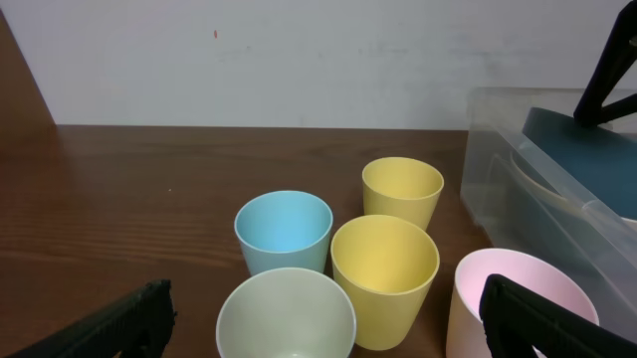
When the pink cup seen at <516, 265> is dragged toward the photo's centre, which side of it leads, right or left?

left

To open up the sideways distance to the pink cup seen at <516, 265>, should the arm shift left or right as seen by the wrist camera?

left

